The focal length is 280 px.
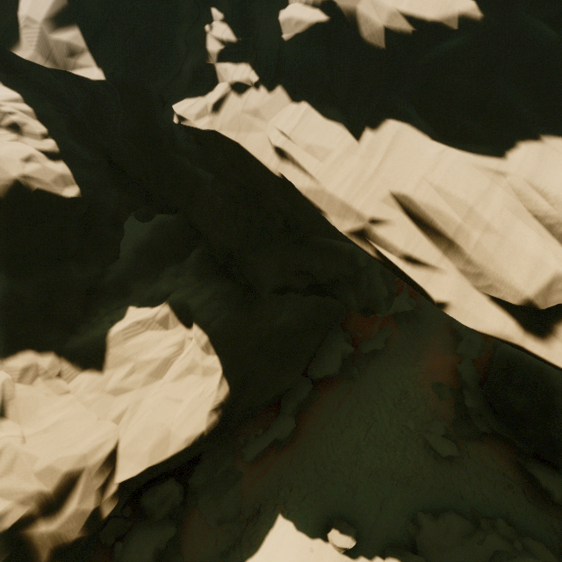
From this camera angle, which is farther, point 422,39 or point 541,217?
point 422,39

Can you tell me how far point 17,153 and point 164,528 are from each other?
647 inches

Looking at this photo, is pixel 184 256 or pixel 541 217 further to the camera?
pixel 184 256

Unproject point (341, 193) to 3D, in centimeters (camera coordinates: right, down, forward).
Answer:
(166, -241, 775)

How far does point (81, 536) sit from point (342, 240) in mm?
12992

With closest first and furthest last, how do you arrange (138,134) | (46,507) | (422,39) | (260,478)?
(422,39) → (46,507) → (138,134) → (260,478)

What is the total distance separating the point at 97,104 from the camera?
13531 millimetres

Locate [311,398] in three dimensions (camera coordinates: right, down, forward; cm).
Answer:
(188, 727, 1744)

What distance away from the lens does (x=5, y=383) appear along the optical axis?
983 centimetres

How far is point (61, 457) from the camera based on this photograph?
30.7 feet

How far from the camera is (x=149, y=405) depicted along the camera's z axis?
11430mm

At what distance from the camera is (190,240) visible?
1548cm

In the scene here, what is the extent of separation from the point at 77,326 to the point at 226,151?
32.0ft

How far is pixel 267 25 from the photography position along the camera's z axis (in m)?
9.87

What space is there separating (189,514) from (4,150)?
670 inches

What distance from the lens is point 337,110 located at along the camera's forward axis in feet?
29.5

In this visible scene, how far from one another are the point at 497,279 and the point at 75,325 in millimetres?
15036

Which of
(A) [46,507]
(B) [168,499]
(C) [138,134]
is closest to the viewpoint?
(A) [46,507]

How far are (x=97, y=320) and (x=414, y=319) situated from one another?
77.5 ft

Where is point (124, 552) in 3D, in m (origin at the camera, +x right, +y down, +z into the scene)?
(-6.09, 10.56, 10.92)

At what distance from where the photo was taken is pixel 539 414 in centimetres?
1577

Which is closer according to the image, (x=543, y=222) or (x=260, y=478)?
(x=543, y=222)

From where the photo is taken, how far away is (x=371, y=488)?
14.6 m
